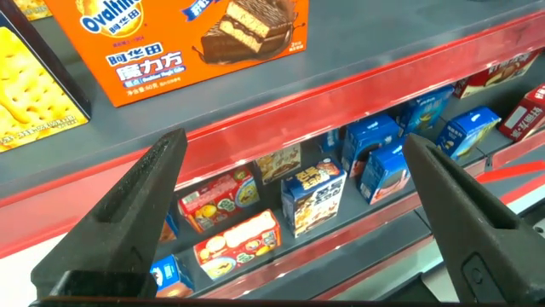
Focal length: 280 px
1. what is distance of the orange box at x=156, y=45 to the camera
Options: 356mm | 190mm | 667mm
190mm
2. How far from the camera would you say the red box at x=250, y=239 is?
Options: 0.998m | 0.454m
0.454m
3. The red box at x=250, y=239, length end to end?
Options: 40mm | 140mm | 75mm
140mm
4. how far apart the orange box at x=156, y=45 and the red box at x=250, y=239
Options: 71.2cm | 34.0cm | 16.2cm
34.0cm
